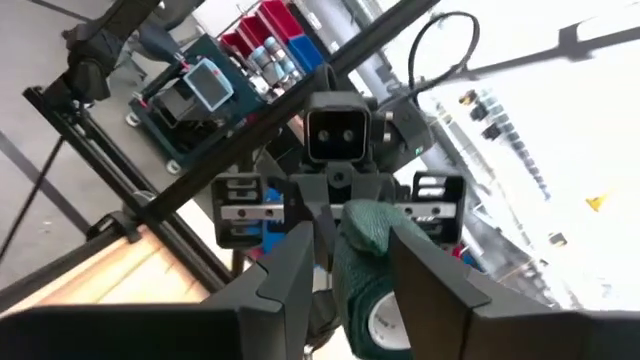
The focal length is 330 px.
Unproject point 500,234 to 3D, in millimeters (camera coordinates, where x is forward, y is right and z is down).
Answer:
(4710, 2631, 773)

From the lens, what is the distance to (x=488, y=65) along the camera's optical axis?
2.37 m

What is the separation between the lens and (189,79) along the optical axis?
2.19 meters

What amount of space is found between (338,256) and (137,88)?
3.06 meters

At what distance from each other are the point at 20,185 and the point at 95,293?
1.36 metres

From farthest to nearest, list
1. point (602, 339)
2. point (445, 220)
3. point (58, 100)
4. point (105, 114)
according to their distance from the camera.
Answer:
1. point (105, 114)
2. point (58, 100)
3. point (445, 220)
4. point (602, 339)

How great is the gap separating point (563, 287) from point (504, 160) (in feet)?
6.85

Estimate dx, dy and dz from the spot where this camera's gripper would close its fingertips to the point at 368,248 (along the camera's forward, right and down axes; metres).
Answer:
(0.012, 0.007, 0.006)

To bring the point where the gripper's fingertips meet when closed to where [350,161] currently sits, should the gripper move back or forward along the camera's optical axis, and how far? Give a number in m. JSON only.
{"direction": "forward", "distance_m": 0.134}

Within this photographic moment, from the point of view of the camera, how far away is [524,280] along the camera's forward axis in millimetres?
4722

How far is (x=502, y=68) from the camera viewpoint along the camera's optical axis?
2.21m

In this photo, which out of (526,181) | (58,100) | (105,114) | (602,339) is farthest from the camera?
(526,181)

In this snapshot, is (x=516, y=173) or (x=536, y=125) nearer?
(x=536, y=125)

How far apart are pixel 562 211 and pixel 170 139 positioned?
4480mm

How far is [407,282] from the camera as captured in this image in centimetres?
8.5

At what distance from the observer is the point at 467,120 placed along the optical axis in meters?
4.28

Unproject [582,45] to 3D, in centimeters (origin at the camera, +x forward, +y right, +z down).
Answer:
(154.1, 126.0, -65.8)

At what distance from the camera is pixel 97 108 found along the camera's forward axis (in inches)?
81.40

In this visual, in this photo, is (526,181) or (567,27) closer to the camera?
(567,27)

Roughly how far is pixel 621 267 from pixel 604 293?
1.787 feet

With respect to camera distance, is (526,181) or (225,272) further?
(526,181)

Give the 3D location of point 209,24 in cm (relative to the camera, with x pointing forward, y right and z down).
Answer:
(373.1, -130.3, -183.3)

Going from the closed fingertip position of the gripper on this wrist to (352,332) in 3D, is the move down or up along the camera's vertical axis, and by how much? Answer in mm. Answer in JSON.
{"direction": "down", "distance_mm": 38}

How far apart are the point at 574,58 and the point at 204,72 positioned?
7.064 feet

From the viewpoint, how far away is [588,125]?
9.737ft

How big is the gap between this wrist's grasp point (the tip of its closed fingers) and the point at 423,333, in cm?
4.0

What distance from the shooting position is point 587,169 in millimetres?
3380
